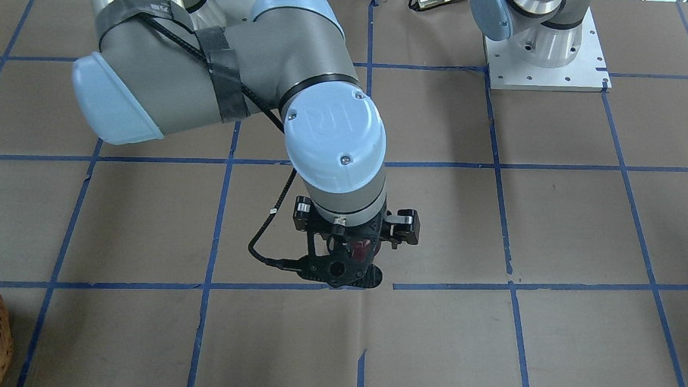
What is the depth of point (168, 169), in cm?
94.5
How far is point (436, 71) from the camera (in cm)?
109.4
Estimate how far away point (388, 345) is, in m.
0.807
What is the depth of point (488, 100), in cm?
105.7
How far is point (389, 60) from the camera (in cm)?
110.1
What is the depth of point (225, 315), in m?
0.821
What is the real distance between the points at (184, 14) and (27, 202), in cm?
65.5
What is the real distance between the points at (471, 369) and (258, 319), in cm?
33.6
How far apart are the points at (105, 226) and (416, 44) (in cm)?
69.1
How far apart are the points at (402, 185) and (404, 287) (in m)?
0.191
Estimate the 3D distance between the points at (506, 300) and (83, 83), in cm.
65.5
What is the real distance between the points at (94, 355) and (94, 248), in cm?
18.2
